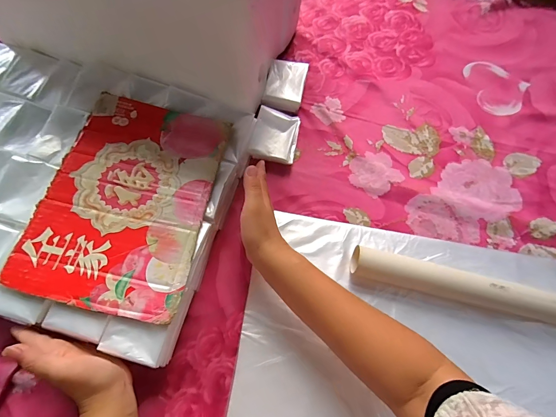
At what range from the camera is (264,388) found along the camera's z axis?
0.35 metres

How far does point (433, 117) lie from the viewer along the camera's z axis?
538 mm

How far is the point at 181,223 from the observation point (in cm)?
36.4

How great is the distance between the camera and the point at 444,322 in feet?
1.29

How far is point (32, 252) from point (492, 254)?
0.59m

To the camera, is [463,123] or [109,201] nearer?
[109,201]

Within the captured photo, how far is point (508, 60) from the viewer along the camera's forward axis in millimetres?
603

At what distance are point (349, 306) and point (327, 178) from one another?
0.23 m

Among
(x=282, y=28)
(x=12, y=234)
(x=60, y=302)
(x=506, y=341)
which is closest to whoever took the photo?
(x=60, y=302)

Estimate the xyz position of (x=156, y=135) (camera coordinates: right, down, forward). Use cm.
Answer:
(-16.7, -9.9, 41.4)

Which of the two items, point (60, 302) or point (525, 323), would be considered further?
point (525, 323)

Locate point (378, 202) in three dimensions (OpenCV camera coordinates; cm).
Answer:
(15.3, -0.9, 46.6)

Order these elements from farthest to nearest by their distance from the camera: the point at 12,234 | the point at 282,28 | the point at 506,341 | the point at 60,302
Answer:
1. the point at 282,28
2. the point at 506,341
3. the point at 12,234
4. the point at 60,302

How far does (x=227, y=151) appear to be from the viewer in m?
0.42

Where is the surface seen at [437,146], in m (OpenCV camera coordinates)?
(0.265, -0.102, 0.511)

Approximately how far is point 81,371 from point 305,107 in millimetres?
473

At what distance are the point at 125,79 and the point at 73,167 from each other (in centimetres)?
15.6

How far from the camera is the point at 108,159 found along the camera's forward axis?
0.39m

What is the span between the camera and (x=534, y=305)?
15.01 inches

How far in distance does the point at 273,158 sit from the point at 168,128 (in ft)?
0.51

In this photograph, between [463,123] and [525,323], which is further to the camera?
[463,123]

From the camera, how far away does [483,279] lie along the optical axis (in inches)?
15.30

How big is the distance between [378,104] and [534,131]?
0.27m
